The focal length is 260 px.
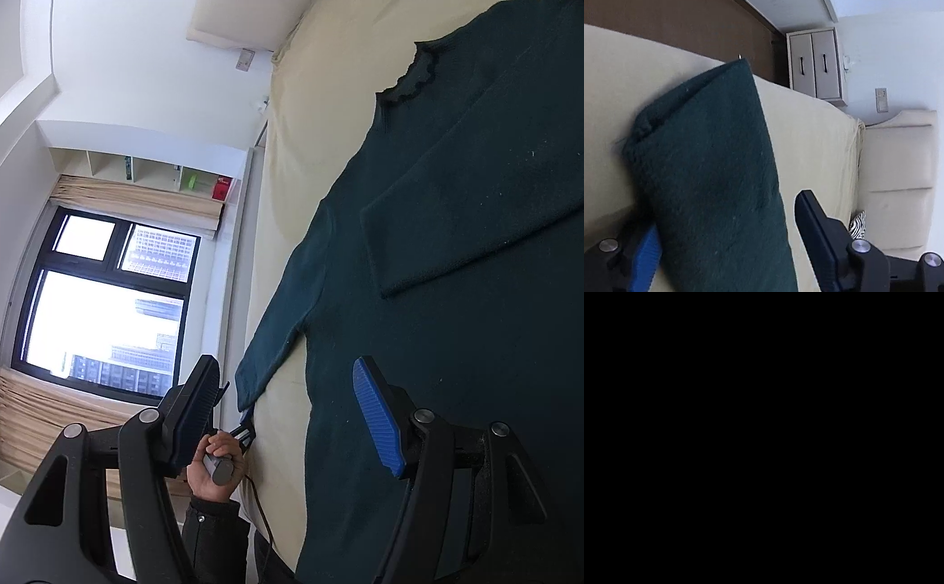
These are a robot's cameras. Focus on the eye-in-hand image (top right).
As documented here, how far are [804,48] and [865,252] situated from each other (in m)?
1.593

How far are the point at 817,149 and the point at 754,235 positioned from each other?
206 millimetres

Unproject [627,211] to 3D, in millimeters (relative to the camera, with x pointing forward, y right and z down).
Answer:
(90, -52, 27)

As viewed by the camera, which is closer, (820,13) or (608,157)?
(608,157)

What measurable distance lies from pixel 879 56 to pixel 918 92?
1.211ft

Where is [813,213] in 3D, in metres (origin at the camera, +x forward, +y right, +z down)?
(0.099, 0.020, 0.027)

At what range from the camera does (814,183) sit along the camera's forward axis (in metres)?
0.333

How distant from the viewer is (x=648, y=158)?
86 mm

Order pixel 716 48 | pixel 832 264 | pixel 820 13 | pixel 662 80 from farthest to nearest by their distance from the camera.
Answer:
1. pixel 820 13
2. pixel 716 48
3. pixel 662 80
4. pixel 832 264

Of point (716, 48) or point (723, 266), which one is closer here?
point (723, 266)

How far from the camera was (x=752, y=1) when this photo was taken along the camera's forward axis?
3.931 feet

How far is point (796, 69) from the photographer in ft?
5.170

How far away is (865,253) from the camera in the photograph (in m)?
0.073

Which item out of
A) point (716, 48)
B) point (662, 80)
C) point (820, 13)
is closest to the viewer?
point (662, 80)

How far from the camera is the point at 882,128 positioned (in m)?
1.548

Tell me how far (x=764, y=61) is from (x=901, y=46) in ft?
3.182

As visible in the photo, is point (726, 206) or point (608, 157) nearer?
point (608, 157)

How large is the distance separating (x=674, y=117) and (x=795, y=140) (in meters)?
0.164

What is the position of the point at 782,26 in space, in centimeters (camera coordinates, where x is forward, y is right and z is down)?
(152.2, 13.5, -74.1)

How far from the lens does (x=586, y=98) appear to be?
0.071 metres

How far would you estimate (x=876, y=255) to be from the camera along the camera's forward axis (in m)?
0.072

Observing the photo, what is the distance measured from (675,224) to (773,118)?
0.373 ft

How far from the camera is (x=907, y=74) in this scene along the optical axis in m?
1.565
